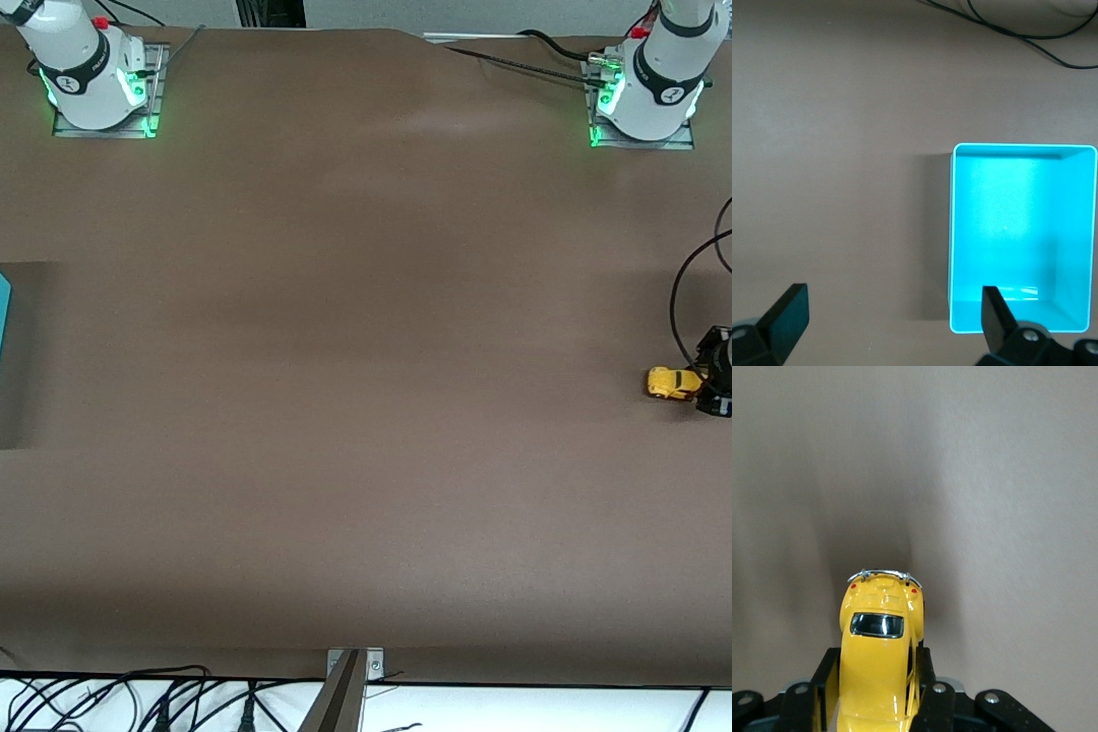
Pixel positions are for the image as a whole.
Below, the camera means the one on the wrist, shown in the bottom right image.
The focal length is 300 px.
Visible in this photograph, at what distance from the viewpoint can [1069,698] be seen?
204mm

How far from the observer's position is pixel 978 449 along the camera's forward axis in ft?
0.596

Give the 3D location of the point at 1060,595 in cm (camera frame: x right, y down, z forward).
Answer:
(9.3, 3.0, 19.4)

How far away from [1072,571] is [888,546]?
4.65 inches

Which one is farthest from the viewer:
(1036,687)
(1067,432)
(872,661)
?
(1036,687)

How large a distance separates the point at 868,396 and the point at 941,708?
170 mm

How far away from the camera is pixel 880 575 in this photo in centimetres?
15.8

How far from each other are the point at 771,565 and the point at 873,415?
0.118 metres

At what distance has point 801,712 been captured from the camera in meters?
0.094

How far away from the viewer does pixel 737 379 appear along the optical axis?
0.177 m

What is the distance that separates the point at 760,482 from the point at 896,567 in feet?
0.344

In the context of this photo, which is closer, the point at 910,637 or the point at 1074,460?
the point at 910,637

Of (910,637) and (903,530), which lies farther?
(903,530)

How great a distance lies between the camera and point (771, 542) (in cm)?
19.2

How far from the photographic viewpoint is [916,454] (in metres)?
0.183

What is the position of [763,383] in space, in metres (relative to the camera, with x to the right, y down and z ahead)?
(-0.094, -0.103, 0.177)

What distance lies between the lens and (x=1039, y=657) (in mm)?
200
